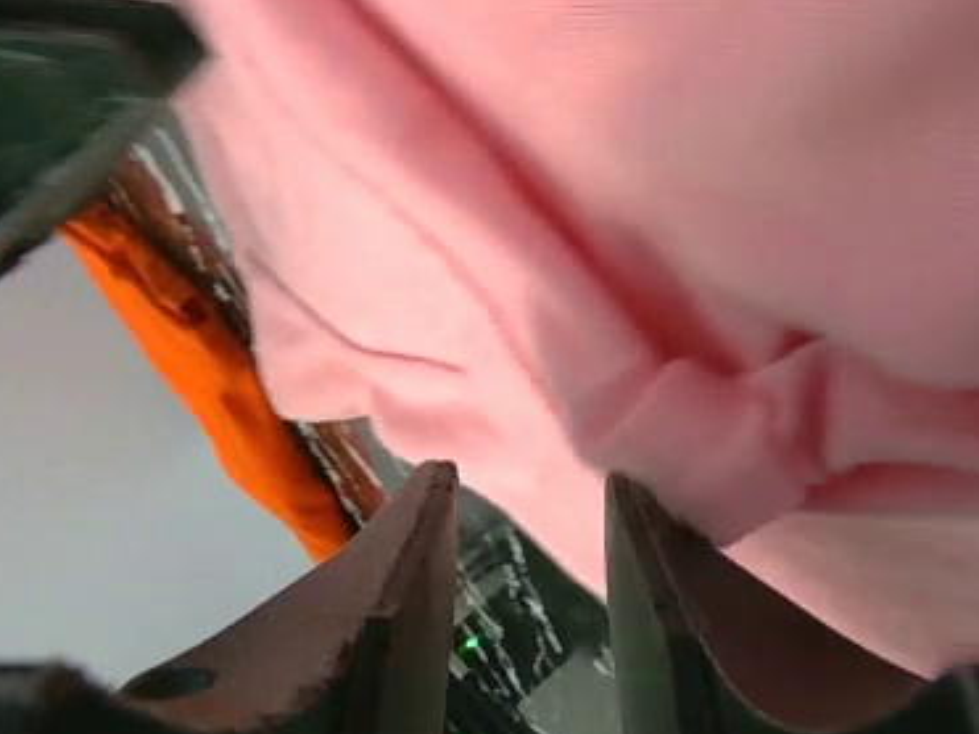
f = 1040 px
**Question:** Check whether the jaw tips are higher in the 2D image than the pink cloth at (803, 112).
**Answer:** No.

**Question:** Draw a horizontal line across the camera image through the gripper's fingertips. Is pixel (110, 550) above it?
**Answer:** No.

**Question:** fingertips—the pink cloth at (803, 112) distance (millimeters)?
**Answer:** The gap is 74mm.

